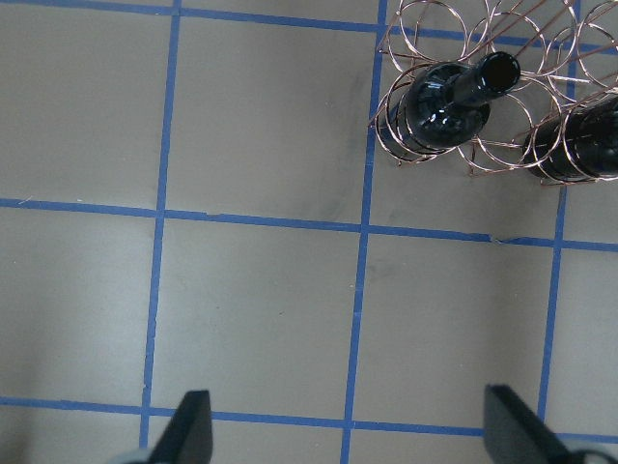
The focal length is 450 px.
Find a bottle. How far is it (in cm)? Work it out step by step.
Location: (442, 110)
Edges: (425, 73), (486, 122)
Span in the image = √((486 - 425)² + (122 - 73)²) = 78 px
Real span ≈ 6.4 cm
Depth = focal length × real span / span in the image = 450 × 6.4 / 78 = 36.9 cm
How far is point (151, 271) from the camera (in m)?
0.53
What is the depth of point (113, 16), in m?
0.52
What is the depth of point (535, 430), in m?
0.12
